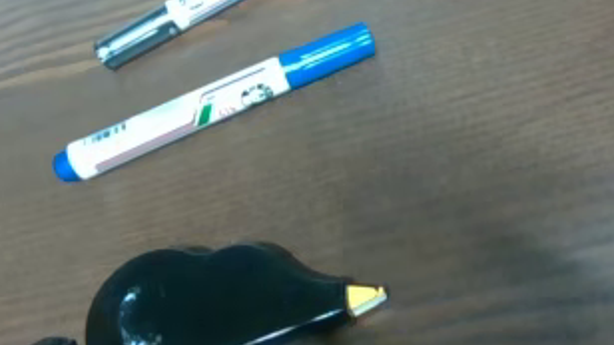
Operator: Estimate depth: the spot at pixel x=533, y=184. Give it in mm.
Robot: 212 mm
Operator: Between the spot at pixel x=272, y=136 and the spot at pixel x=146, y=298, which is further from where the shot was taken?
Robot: The spot at pixel x=272, y=136
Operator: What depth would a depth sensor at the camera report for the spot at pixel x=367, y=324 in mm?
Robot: 207 mm
